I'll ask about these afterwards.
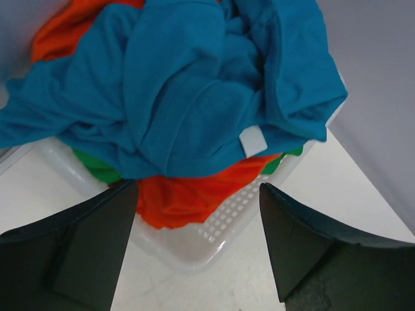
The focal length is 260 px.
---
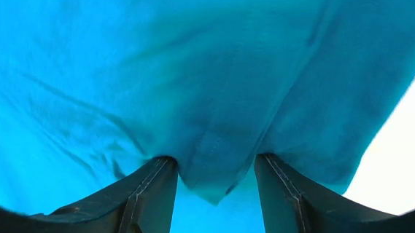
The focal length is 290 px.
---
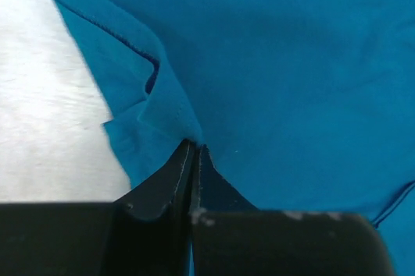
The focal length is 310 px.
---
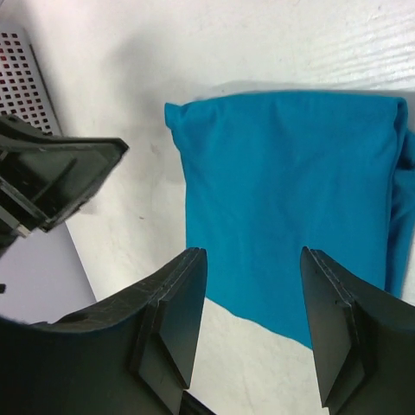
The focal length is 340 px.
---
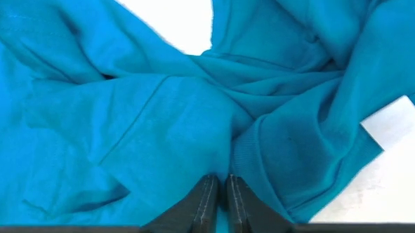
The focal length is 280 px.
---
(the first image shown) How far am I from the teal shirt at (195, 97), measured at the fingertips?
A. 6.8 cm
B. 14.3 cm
A. 6.8 cm
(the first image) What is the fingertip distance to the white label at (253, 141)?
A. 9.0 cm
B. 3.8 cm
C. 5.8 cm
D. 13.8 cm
A. 9.0 cm
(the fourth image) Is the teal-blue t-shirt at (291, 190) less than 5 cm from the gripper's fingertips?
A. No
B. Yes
A. No
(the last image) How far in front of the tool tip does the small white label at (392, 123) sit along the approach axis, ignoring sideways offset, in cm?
1.4 cm
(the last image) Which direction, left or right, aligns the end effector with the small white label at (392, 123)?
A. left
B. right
B. right
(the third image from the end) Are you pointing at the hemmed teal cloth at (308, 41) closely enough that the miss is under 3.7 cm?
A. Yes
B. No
B. No
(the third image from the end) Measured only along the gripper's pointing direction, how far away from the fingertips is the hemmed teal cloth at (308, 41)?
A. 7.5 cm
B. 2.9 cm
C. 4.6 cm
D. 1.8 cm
A. 7.5 cm
